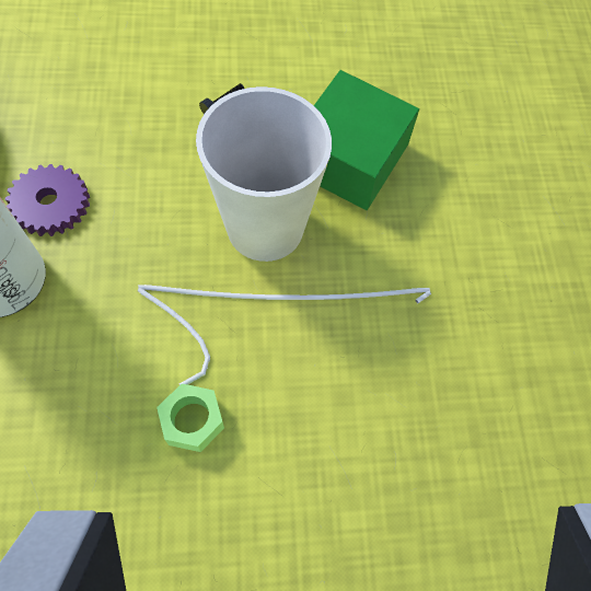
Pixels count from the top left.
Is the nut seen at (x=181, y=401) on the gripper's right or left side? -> left
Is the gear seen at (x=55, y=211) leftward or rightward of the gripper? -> left
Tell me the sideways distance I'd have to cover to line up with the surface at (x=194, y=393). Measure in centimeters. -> left: 7.9
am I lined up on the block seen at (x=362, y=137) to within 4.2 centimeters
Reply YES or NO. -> YES
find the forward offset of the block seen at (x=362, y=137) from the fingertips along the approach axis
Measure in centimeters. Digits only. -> 34.7
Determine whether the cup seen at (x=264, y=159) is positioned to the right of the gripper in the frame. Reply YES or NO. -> NO
